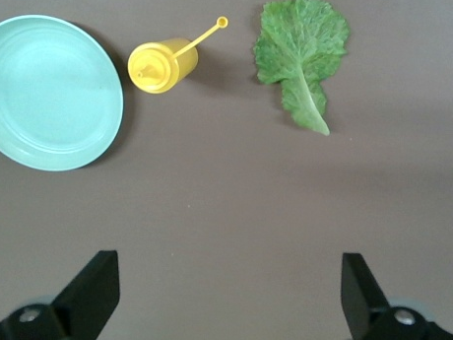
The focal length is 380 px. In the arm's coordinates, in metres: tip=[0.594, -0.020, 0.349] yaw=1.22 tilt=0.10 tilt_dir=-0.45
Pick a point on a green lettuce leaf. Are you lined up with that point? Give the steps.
Green lettuce leaf: at (298, 49)
Going straight down, the gripper lands at: (250, 111)
Offset right in the picture ≈ 0.061 m
Offset up in the picture ≈ 0.080 m
Picture right, in the arm's axes = (cos(yaw), sin(yaw)) = (cos(1.22), sin(1.22)) = (0.344, 0.939)
Picture up, in the arm's axes = (-sin(yaw), cos(yaw)) = (-0.939, 0.344)
Move = offset right × picture right + offset up × picture up = 0.061 × (0.344, 0.939) + 0.080 × (-0.939, 0.344) = (-0.054, 0.085) m
Target = tip + move = (0.594, -0.020) + (-0.054, 0.085) = (0.540, 0.065) m
Length of the move = √((-0.054)² + 0.085²) = 0.101 m
Lined up (within 0.02 m)? 0.101 ≥ 0.02, so no
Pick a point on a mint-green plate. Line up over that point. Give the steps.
Mint-green plate: at (44, 91)
Going straight down, the gripper lands at: (250, 111)
Offset right in the picture ≈ -0.266 m
Offset up in the picture ≈ 0.032 m
Picture right, in the arm's axes = (cos(yaw), sin(yaw)) = (cos(1.22), sin(1.22)) = (0.344, 0.939)
Picture up, in the arm's axes = (-sin(yaw), cos(yaw)) = (-0.939, 0.344)
Move = offset right × picture right + offset up × picture up = -0.266 × (0.344, 0.939) + 0.032 × (-0.939, 0.344) = (-0.122, -0.239) m
Target = tip + move = (0.594, -0.020) + (-0.122, -0.239) = (0.472, -0.259) m
Length of the move = √((-0.122)² + (-0.239)²) = 0.268 m
Lined up before moving (within 0.02 m)? 0.268 ≥ 0.02, so no
